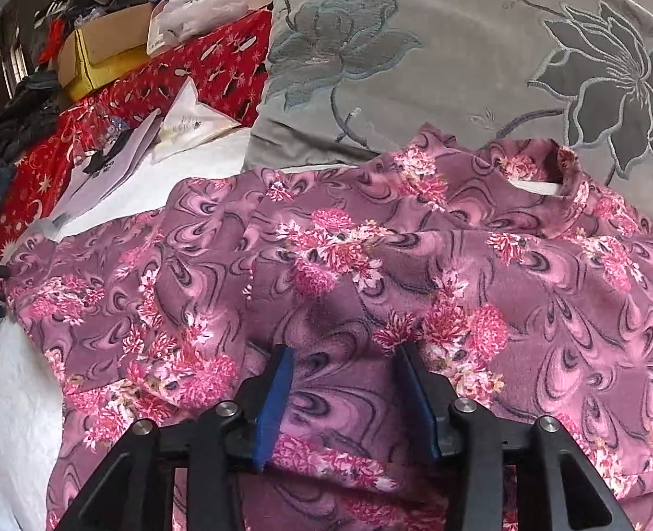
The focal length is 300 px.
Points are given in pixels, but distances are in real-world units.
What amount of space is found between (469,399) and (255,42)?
1.598 feet

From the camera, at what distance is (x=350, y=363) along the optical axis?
0.11 meters

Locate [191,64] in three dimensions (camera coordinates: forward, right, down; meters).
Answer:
(0.404, -0.249, -0.366)

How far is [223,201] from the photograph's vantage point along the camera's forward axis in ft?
0.63

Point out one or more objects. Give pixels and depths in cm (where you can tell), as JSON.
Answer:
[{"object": "red patterned cloth", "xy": [144, 90], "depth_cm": 47.8}, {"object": "cardboard box", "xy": [105, 43]}, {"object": "white bed cover", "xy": [14, 379]}, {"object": "purple-pink floral garment", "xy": [432, 259], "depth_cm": 11.7}]

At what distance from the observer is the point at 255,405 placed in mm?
77

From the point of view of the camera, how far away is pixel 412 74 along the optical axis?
190 millimetres

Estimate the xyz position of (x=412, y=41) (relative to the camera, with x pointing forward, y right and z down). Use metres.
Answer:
(0.180, 0.066, -0.182)

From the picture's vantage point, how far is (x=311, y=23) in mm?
212

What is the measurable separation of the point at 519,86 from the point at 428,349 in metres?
0.21

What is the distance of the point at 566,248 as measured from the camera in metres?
0.12

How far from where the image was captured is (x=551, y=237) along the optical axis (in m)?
0.13

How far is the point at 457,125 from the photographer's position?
0.19 meters

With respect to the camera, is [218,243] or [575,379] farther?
[218,243]

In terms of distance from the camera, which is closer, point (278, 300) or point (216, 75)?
point (278, 300)

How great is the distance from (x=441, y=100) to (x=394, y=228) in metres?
0.13

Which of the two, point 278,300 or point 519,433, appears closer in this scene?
point 519,433

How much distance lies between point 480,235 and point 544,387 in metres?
0.07
